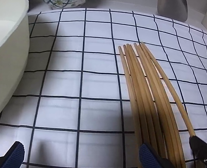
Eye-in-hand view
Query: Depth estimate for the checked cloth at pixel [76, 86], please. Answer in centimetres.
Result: 17.2
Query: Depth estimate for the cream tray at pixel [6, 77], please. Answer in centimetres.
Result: 11.5
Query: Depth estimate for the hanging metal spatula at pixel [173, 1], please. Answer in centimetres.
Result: 28.1
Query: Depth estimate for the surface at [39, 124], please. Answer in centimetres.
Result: 13.6
